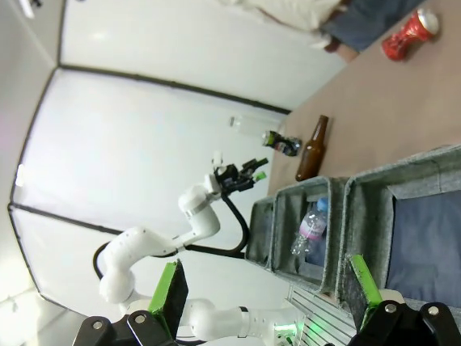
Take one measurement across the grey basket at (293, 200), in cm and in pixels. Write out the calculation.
True size ~ 23.1 cm
Opposite edges: (300, 286), (311, 179)
Size in the image = sqrt((311 - 300)**2 + (286 - 179)**2) = 108 px
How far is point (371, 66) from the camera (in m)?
0.602
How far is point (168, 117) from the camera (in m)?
1.593
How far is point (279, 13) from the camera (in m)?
0.685
